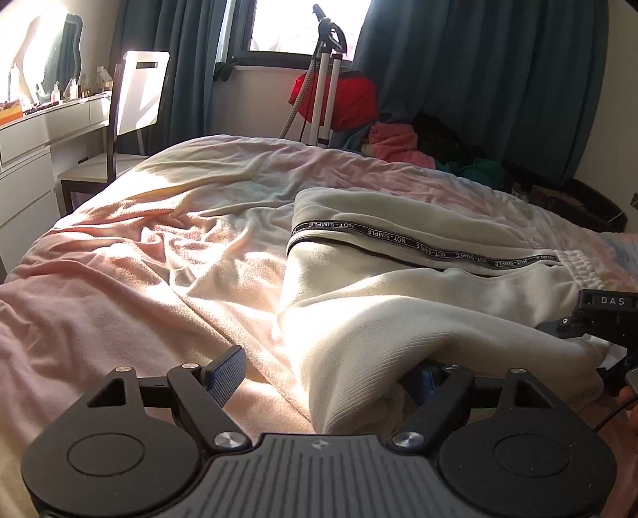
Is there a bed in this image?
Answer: Yep.
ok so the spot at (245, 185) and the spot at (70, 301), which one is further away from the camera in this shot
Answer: The spot at (245, 185).
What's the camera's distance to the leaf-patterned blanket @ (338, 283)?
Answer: Leaf-patterned blanket not visible.
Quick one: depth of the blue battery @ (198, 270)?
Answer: No blue battery in view.
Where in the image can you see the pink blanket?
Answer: (113, 258)
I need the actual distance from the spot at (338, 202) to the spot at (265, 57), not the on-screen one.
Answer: 1.637 m.
